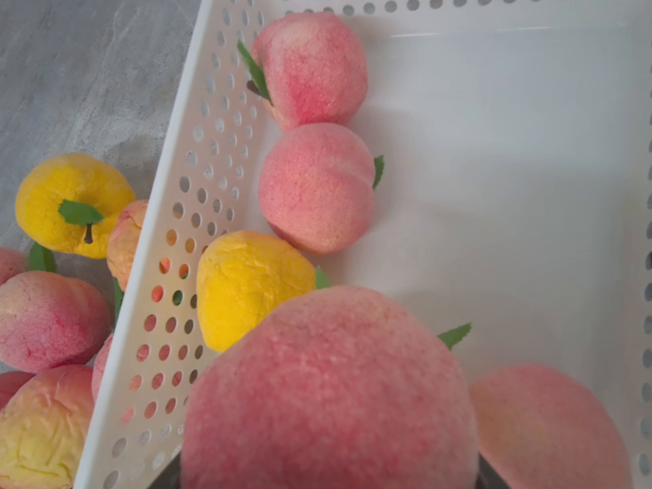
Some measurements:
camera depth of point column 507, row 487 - 6.3cm
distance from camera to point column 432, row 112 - 23.5cm
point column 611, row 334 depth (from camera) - 17.7cm
